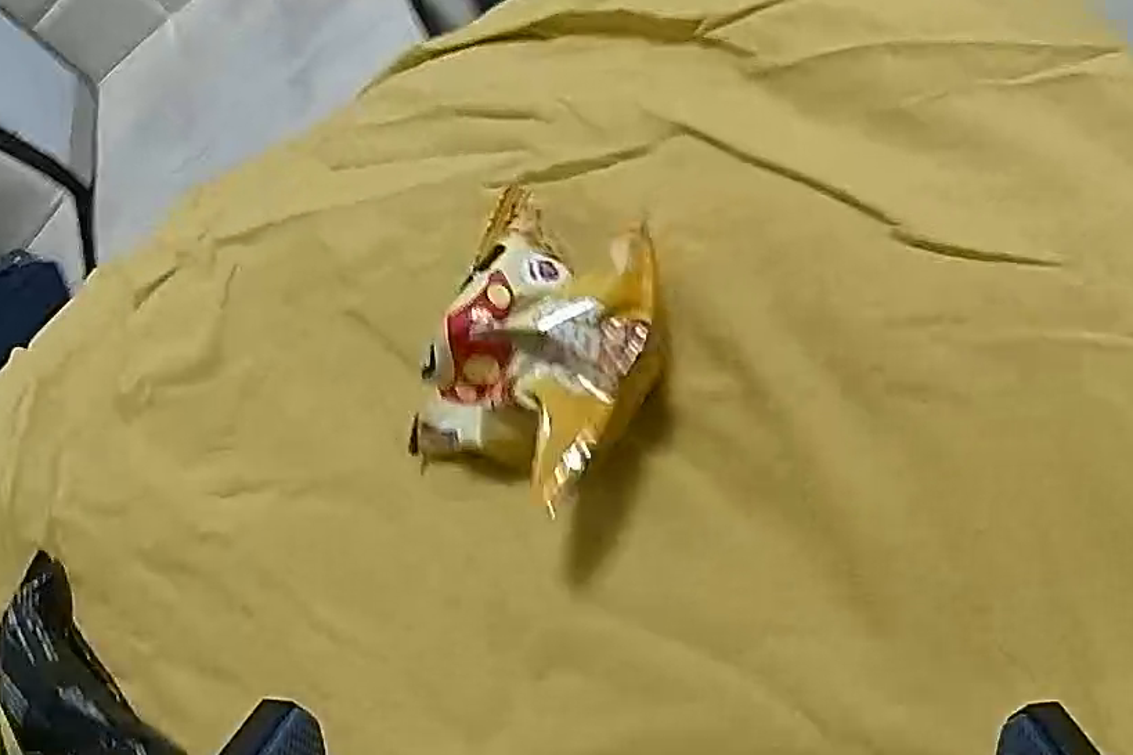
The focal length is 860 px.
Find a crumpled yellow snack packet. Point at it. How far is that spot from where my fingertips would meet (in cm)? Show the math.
Where the fingertips would meet: pixel (665, 708), depth ≈ 12.9 cm
Crumpled yellow snack packet: pixel (547, 350), depth ≈ 20.8 cm
Ahead = object depth - fingertip depth = 20.8 - 12.9 = 7.9 cm
Right of the fingertips ≈ -2.8 cm
Down from the fingertips ≈ -6.6 cm
Straight-line distance = sqrt(ahead^2 + right^2 + down^2) = sqrt(7.9^2 + (-2.8)^2 + (-6.6)^2) = 10.7 cm
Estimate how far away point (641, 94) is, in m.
0.224
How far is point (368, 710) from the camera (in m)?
0.226
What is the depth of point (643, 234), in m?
0.217
